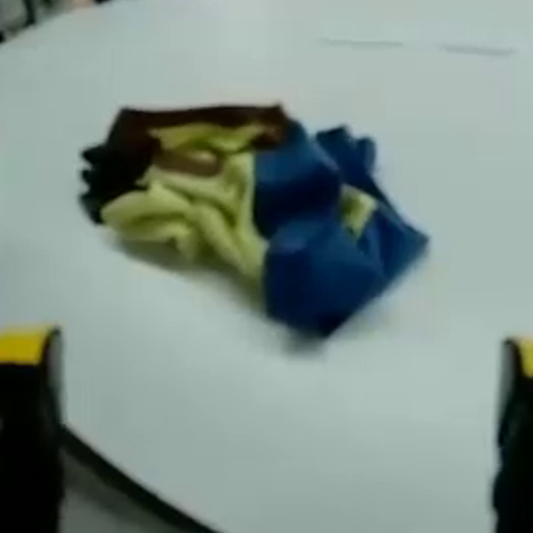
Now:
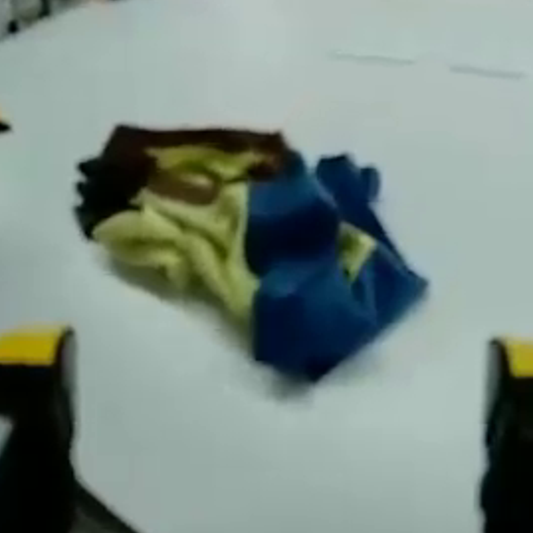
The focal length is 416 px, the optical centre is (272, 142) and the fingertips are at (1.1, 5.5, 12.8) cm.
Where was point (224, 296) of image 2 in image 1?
[236, 260]
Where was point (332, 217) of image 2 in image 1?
[334, 180]
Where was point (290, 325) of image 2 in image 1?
[299, 283]
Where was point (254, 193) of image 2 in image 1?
[259, 161]
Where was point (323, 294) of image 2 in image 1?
[329, 251]
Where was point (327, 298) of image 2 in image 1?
[333, 255]
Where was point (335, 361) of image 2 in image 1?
[345, 316]
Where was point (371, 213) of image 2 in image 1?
[370, 179]
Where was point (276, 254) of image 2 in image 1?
[283, 215]
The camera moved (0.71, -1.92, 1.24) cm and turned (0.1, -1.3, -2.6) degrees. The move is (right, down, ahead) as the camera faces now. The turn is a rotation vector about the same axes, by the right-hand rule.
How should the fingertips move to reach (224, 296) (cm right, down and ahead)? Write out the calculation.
Match in image 1: (236, 260)
Lens distortion: too large to triangulate
Estimated depth: about 23.2 cm
Right of the camera: about -2.8 cm
Down from the camera: about 9.1 cm
From the fingertips = (right, down, depth) - fingertips = (-2.8, 9.1, 23.2) - (1.1, 5.5, 12.8) = (-3.9, 3.6, 10.4) cm
Between the fingers? no
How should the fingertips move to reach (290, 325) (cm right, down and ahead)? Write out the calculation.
Match in image 1: (299, 283)
Lens distortion: too large to triangulate
Estimated depth: about 20.0 cm
Right of the camera: about 0.9 cm
Down from the camera: about 9.5 cm
From the fingertips = (right, down, depth) - fingertips = (0.9, 9.5, 20.0) - (1.1, 5.5, 12.8) = (-0.2, 4.0, 7.2) cm
Between the fingers? no
